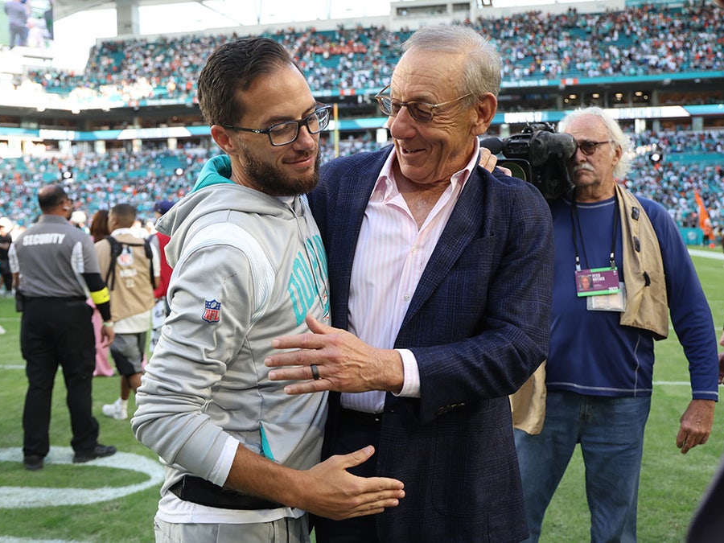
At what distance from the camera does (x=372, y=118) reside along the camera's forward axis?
47.4m

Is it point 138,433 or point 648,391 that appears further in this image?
point 648,391

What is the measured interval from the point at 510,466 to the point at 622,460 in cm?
132

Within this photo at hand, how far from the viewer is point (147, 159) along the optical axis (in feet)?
157

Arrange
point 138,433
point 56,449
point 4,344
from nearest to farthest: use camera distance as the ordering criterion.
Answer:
1. point 138,433
2. point 56,449
3. point 4,344

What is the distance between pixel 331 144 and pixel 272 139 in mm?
46688

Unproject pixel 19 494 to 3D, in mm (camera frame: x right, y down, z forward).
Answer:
(-2424, 1578, 4946)

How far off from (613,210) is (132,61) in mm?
55263

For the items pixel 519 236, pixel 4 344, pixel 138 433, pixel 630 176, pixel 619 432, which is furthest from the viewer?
pixel 630 176

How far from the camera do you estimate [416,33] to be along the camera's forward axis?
6.94ft

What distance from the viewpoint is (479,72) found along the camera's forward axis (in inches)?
81.1

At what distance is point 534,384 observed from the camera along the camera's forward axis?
3.09m

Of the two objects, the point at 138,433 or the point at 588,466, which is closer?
the point at 138,433

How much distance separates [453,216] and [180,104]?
49453 mm

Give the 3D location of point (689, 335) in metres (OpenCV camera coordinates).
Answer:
(1.48, 0.29, 3.15)

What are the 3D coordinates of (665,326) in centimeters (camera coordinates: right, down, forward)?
(137, 25, 316)

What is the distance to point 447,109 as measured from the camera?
79.6 inches

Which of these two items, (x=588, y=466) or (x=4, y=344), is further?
(x=4, y=344)

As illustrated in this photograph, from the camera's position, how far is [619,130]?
3308 millimetres

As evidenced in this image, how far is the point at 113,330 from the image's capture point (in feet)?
21.0

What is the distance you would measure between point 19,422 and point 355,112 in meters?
44.1

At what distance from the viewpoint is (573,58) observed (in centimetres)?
4373

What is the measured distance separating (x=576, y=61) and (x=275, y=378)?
46.1 meters
